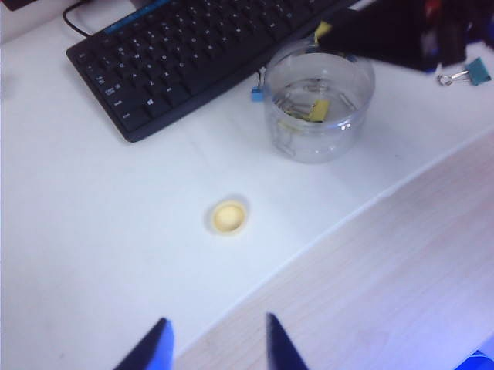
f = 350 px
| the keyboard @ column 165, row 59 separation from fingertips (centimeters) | 35.4 |
